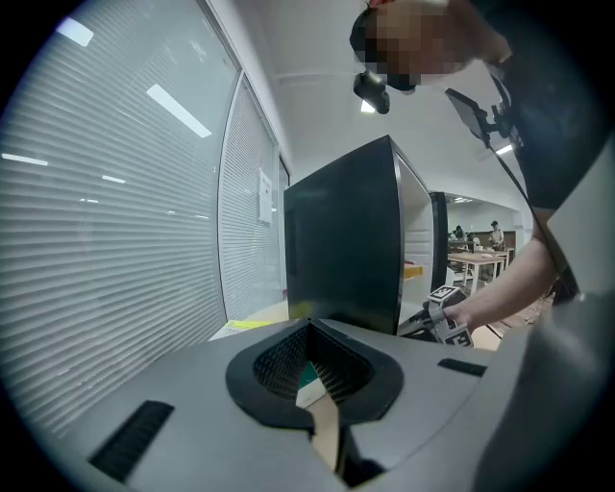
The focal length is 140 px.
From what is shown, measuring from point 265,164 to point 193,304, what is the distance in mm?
1415

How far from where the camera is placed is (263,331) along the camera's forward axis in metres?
0.084

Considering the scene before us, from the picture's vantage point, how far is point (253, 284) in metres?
1.054

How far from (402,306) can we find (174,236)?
90.6 cm

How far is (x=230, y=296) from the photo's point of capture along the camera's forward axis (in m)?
0.745

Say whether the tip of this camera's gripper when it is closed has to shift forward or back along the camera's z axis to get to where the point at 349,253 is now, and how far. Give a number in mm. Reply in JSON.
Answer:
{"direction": "forward", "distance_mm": 151}

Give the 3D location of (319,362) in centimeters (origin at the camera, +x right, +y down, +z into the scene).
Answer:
(0.9, 8.2, 8.9)

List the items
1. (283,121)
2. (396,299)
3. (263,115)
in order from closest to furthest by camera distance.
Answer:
1. (396,299)
2. (263,115)
3. (283,121)

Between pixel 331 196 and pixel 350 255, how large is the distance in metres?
0.127

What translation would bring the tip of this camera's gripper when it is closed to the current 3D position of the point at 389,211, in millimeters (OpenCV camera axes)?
(115, -108, 86)

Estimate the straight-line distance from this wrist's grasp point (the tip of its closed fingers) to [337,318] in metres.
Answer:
0.211

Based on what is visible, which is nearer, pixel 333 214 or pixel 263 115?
pixel 333 214

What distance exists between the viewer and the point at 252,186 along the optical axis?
107.2 cm

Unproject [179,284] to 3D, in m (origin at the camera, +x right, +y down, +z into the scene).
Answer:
(-0.482, 0.138, 0.437)

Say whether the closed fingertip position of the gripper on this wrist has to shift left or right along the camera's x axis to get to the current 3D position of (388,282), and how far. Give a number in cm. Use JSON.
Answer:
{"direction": "right", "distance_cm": 11.8}

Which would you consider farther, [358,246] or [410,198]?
[410,198]

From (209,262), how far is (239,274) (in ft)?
0.884

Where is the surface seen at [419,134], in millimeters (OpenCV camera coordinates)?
(2494, -2543, 2235)

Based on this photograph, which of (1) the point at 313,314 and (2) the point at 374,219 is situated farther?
(1) the point at 313,314

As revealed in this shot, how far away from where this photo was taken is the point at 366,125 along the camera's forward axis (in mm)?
2343

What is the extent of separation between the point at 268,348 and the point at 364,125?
3658 mm

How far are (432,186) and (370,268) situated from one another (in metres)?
3.821

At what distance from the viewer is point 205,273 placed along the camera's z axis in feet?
1.913

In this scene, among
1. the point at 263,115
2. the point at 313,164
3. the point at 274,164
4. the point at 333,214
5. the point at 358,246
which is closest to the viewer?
the point at 358,246

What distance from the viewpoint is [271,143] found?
1535 millimetres

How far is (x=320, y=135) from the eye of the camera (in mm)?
2529

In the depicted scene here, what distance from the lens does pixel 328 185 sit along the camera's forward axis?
0.959 feet
